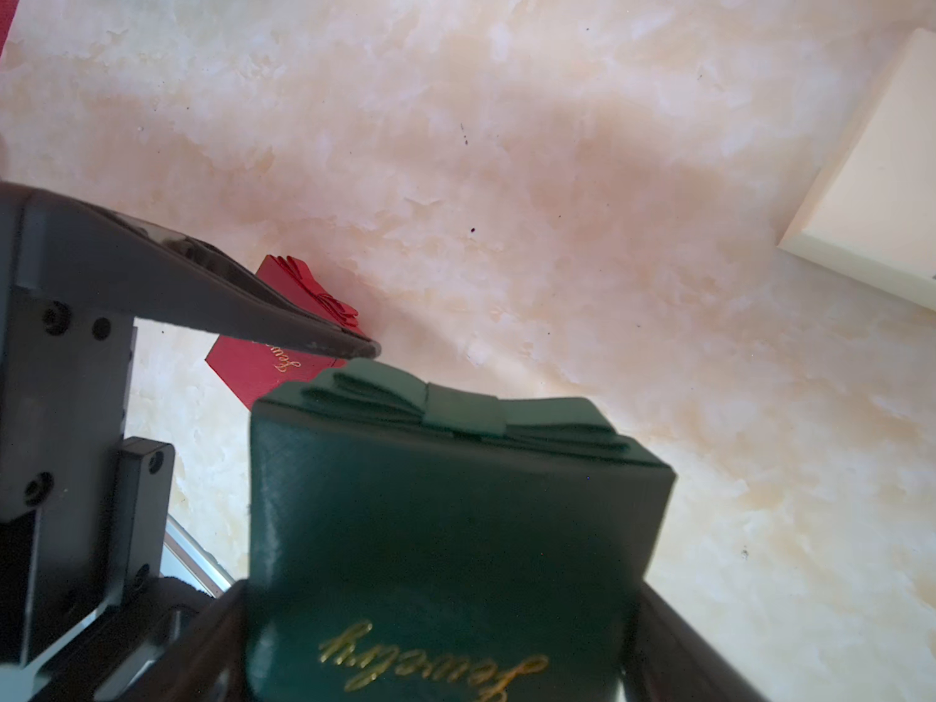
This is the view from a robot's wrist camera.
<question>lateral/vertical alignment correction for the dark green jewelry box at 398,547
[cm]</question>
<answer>Left 0.7 cm, then up 2.5 cm</answer>
